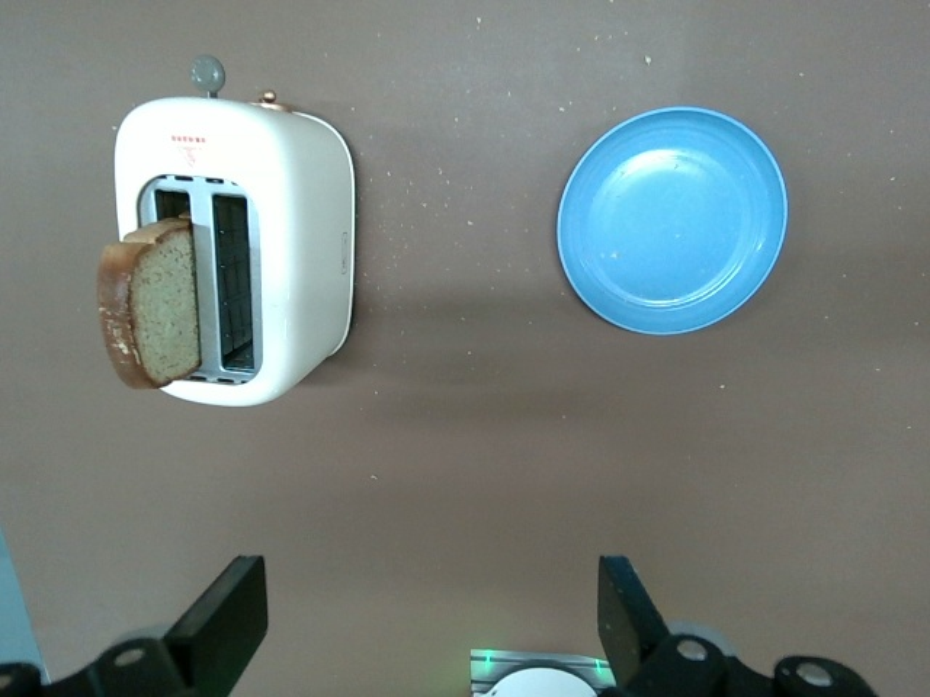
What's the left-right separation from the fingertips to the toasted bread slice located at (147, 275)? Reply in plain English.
My estimate is 0.192 m to the left.
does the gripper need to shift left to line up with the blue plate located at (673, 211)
no
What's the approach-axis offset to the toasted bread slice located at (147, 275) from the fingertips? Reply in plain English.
The toasted bread slice located at (147, 275): 0.194 m.
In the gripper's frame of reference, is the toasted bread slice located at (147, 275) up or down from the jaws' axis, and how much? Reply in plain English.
It's 0.095 m up.
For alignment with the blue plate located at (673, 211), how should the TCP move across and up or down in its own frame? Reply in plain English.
Go 0.194 m to the right and 0.161 m up.
